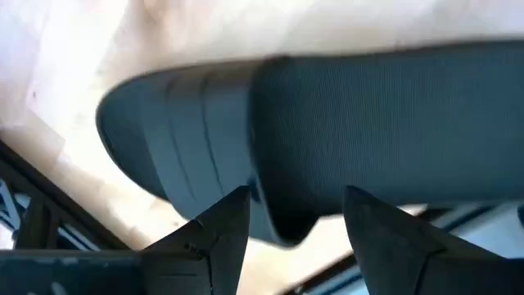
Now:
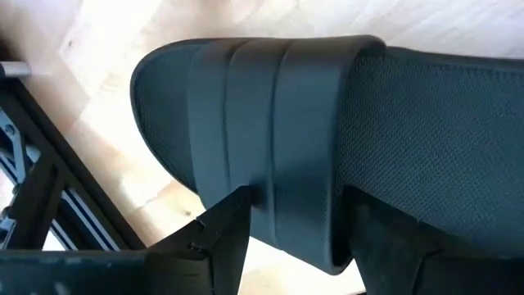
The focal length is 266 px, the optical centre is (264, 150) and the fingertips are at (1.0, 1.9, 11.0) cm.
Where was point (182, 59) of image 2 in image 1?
[132, 97]
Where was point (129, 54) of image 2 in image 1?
[90, 93]
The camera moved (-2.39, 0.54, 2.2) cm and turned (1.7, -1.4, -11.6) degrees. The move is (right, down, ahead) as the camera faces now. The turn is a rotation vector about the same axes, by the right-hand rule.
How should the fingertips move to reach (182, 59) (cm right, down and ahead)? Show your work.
Same point in image 1: (132, 97)
Lens distortion: small
Corrected for the turn = (132, 97) rotated by (-1.7, 1.4, 11.6) degrees = (153, 81)
Shift in x = 153 - 182 = -29 px
Pixels from centre = 153 - 264 = -111 px
Depth = (focal length * move right - pixels from centre * move ahead) / shift = (266 * (-2.39) - (-111) * 2.2) / (-29) = (-635.74 - (-244.2)) / (-29) = -391.54 / (-29) = 13.5 cm
Right of the camera = (x - centre x) * depth / focal length = (182 - 264) * 13.5 / 266 = -4.2 cm
Down from the camera = (y - centre y) * depth / focal length = (59 - 150) * 13.5 / 266 = -4.6 cm
Offset = (right, down, depth) - fingertips = (-4.2, -4.6, 13.5) - (1.0, 1.9, 11.0) = (-5.2, -6.5, 2.5) cm
If I closed now, would that point be between the fingertips? no
